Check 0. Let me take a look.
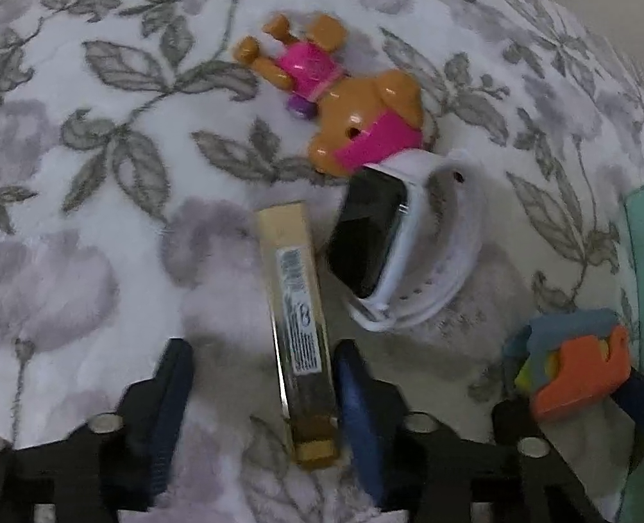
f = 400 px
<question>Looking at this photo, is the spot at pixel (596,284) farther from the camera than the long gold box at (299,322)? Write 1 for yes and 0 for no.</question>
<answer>1</answer>
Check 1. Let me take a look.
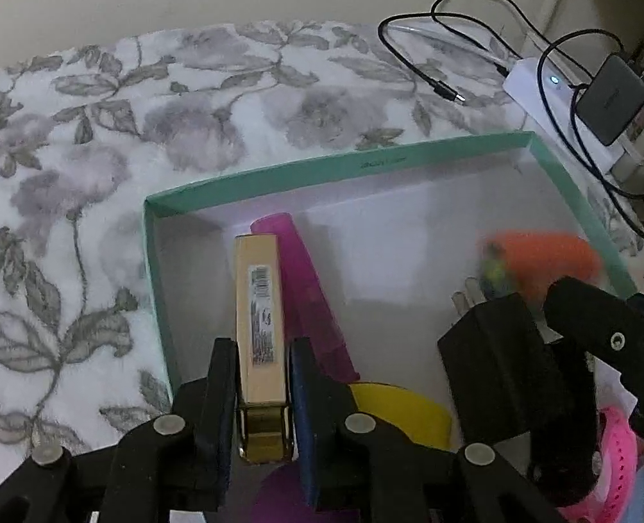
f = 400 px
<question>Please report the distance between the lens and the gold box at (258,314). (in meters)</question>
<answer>0.116 m</answer>
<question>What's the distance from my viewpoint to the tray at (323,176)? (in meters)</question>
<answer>0.178 m</answer>
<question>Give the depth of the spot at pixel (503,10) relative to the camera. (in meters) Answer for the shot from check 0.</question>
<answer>0.221 m</answer>
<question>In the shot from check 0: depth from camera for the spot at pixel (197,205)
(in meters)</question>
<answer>0.132 m</answer>
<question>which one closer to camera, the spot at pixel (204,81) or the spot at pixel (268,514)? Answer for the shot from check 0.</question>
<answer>the spot at pixel (268,514)</answer>
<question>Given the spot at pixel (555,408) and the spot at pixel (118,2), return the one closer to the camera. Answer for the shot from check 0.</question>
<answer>the spot at pixel (555,408)</answer>
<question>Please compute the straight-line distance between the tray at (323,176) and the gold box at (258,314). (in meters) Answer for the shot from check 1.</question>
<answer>0.085 m</answer>
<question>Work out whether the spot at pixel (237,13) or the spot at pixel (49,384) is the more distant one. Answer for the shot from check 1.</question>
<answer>the spot at pixel (237,13)</answer>
